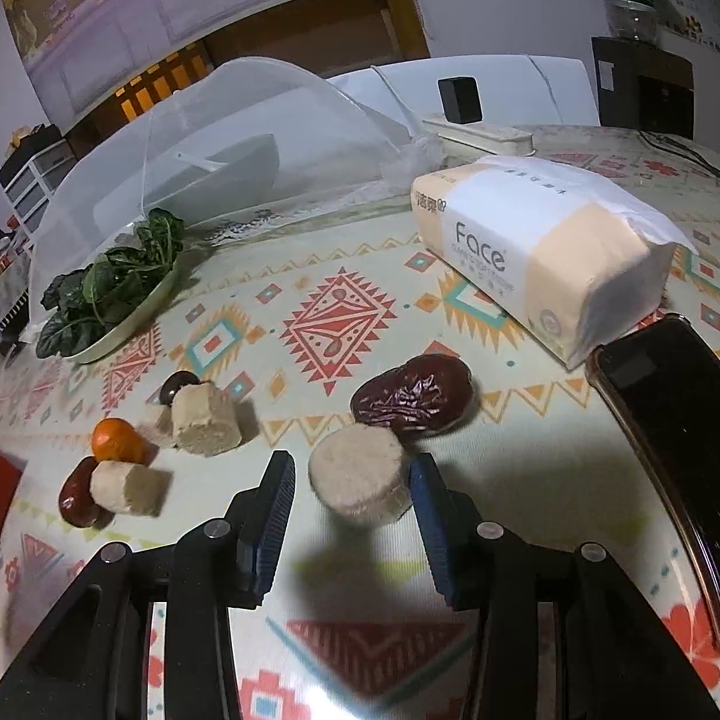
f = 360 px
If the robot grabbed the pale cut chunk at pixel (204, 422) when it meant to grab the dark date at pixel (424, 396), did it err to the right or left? left
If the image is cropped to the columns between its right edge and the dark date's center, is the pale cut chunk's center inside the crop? no
